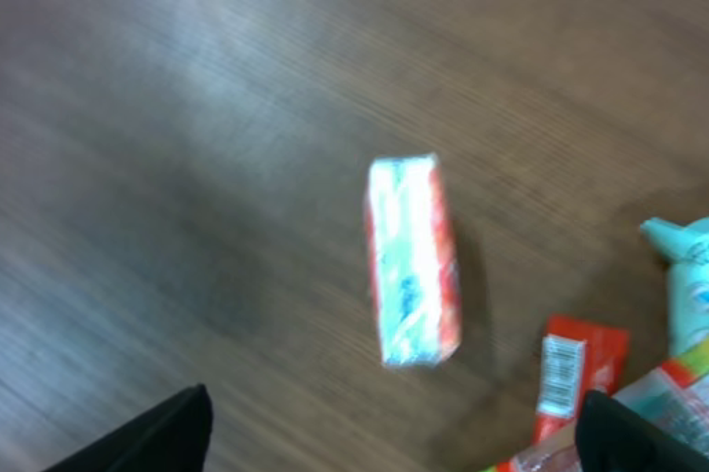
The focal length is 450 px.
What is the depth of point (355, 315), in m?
0.209
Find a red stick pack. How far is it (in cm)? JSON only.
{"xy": [583, 346], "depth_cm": 19.7}
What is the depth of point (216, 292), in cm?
21.3
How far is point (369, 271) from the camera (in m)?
0.211
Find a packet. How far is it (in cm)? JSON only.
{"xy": [415, 280], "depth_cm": 15.4}
